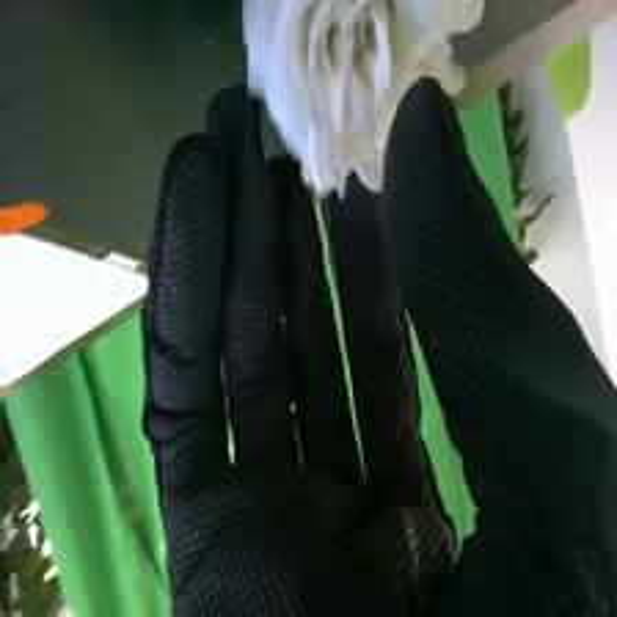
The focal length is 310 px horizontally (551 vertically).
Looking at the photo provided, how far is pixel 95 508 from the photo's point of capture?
3.690 feet

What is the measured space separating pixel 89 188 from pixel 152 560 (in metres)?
1.229

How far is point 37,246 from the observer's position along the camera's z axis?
0.143 m

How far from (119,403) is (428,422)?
46.37 inches

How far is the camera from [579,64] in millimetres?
2249

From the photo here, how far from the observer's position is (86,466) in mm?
1131

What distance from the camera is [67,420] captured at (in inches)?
44.24

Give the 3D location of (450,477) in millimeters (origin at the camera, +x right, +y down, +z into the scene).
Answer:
(553, 385, 1235)

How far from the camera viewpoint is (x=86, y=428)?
3.740 feet

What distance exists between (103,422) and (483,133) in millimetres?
1604

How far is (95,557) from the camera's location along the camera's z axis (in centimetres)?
110.9

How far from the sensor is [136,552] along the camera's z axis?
1.125 meters

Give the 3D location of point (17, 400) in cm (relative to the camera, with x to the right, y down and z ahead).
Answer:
(-101.1, 18.3, 106.3)
